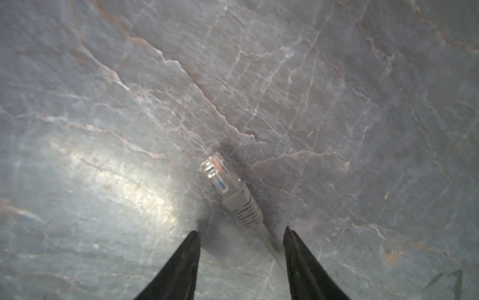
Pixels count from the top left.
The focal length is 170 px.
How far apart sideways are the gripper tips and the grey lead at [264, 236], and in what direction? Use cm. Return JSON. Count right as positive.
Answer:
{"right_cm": 1.5}
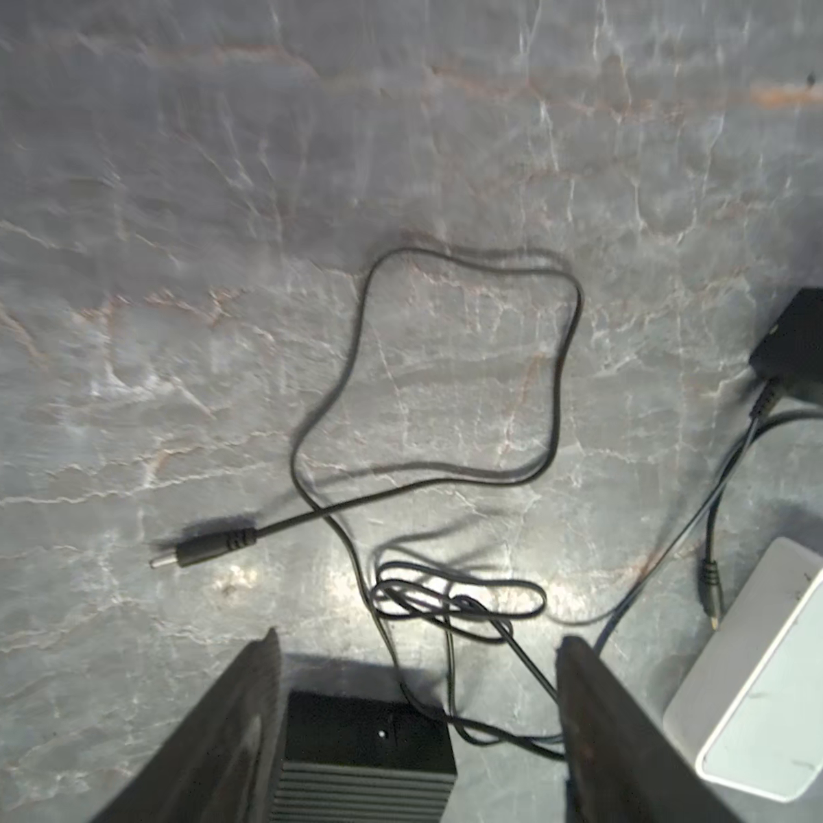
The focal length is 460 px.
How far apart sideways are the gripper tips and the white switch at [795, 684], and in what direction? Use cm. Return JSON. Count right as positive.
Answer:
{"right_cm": 16.7}
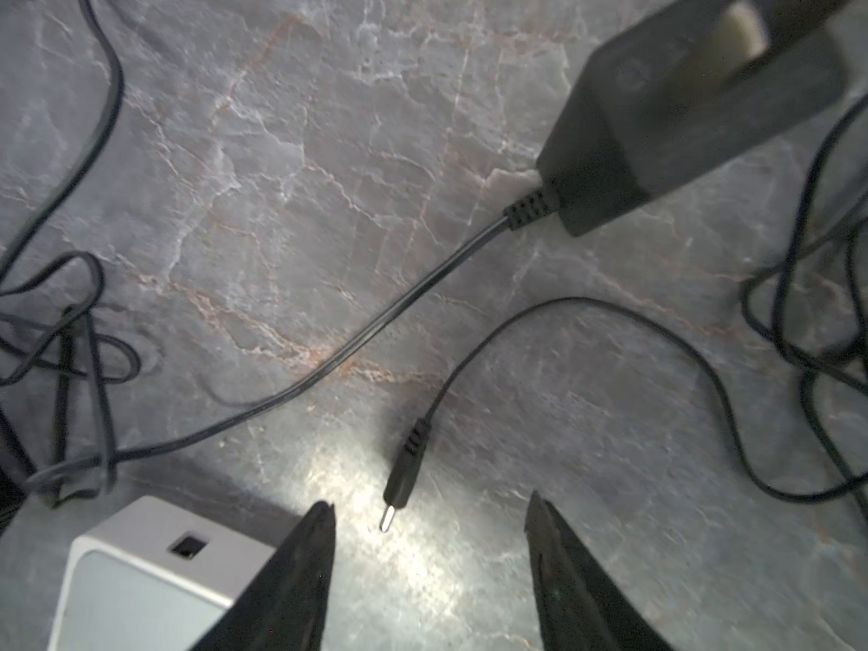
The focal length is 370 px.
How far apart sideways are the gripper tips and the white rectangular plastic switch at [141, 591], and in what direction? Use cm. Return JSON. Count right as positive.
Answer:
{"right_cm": -8.5}
